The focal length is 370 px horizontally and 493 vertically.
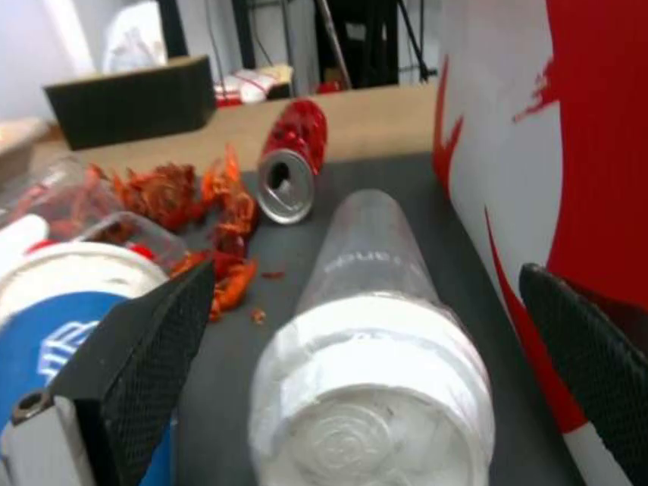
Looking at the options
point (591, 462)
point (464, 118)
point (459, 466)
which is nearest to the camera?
point (459, 466)

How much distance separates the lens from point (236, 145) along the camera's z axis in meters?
0.540

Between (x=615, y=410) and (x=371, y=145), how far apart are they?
406mm

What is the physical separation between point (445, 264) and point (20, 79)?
2.521 feet

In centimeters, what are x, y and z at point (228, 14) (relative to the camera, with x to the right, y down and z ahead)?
(-29.6, -53.2, 115.1)

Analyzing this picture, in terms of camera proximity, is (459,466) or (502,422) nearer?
(459,466)

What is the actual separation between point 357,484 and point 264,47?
1.708 metres

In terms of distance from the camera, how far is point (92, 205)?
36.8cm

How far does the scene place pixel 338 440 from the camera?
11.5 cm

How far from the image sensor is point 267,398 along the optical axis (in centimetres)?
12.3

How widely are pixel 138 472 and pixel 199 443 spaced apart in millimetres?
134

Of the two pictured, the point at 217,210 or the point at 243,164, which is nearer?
the point at 217,210

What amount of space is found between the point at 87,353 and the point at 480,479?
11.8cm

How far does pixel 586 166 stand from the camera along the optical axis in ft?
0.436

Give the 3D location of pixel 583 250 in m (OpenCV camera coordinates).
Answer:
(0.102, 0.002, 0.139)

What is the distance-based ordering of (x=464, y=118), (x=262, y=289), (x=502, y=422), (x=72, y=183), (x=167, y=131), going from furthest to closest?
(x=167, y=131) → (x=72, y=183) → (x=262, y=289) → (x=464, y=118) → (x=502, y=422)

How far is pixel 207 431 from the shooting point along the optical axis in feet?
0.680

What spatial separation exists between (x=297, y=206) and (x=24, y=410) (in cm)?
29.3

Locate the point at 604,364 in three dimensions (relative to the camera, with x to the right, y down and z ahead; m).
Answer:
(0.066, 0.021, 0.083)

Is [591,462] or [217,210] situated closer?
[591,462]

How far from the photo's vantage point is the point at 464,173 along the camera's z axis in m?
0.250

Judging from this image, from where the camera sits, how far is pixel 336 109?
589 millimetres

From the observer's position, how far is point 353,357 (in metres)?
0.110
